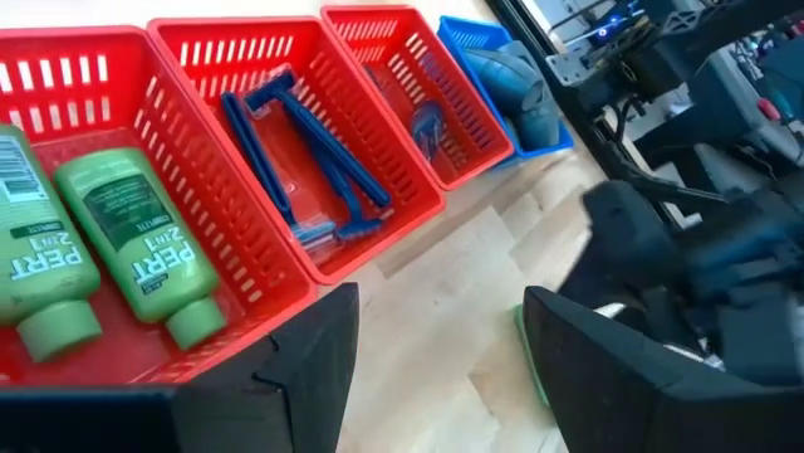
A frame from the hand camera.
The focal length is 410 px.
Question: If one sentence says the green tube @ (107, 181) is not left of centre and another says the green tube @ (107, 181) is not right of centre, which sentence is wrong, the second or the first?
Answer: The first

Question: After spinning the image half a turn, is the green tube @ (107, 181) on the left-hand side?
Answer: No

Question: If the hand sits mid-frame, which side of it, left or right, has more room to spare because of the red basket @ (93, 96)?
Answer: Right

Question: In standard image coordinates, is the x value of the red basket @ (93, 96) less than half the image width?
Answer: Yes

